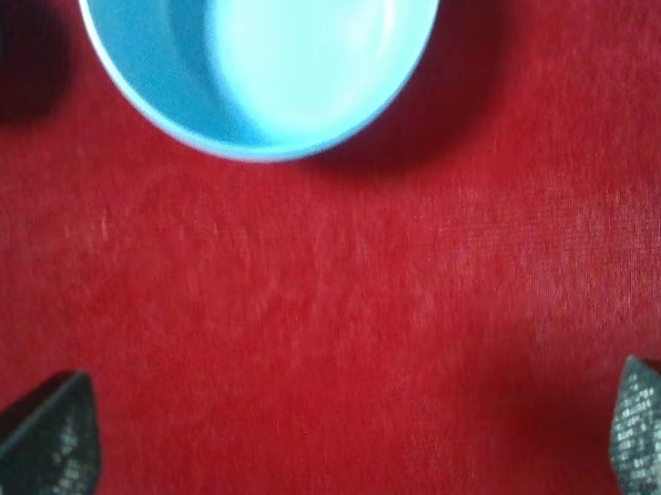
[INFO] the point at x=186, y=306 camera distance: 286 millimetres
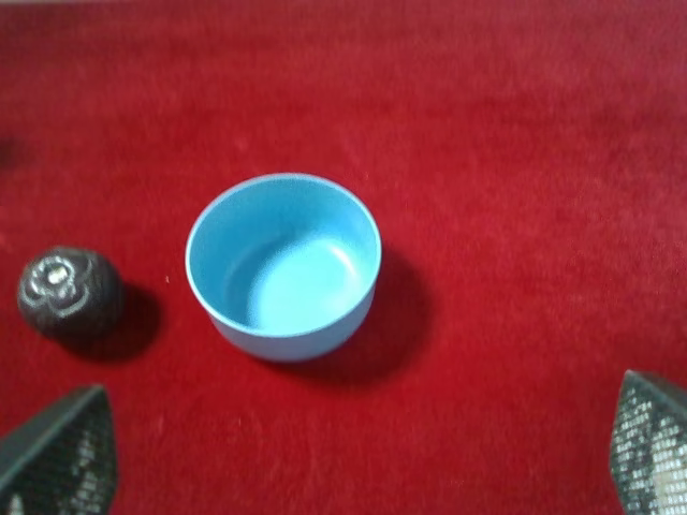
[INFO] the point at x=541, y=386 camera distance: 389 millimetres
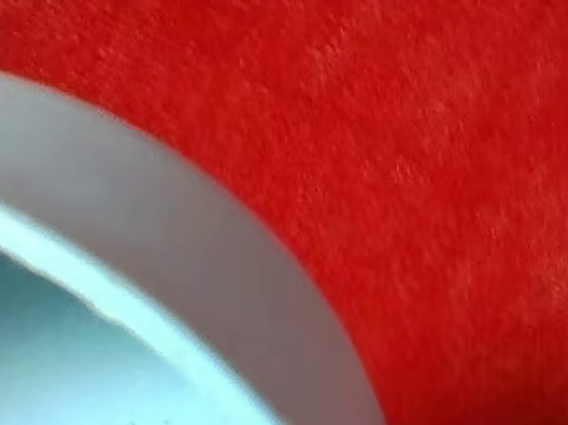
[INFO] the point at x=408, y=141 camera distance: 295 millimetres
